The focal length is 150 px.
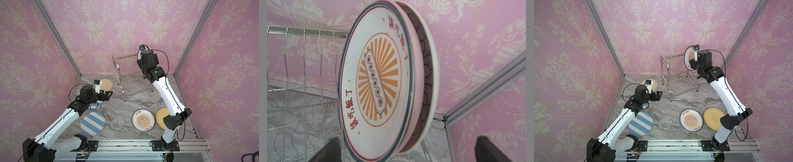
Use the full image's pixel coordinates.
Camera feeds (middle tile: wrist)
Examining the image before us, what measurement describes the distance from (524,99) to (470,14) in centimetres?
30.7

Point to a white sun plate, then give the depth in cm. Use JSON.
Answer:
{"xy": [376, 83], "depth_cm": 22.8}

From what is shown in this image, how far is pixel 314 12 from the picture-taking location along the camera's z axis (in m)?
0.365

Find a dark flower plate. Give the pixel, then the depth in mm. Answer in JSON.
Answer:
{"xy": [427, 76], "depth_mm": 158}

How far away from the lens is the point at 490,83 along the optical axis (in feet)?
1.739

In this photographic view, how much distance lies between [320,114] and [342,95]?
303 millimetres

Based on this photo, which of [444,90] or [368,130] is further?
[444,90]

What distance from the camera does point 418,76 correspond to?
146 mm

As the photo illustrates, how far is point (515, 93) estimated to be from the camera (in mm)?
474

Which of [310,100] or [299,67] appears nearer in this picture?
[299,67]

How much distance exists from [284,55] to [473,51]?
0.563 meters

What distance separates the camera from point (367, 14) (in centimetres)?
22.8

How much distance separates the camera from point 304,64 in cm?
47.1

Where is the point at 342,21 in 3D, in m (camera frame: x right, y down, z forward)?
(-0.134, -0.142, 0.380)

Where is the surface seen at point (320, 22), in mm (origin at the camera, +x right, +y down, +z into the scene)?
(-190, -140, 386)

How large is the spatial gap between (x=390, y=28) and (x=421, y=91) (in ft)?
0.301

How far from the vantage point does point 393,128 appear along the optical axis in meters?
0.184

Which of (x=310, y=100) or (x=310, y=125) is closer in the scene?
(x=310, y=125)

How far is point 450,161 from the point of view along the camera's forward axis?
618mm
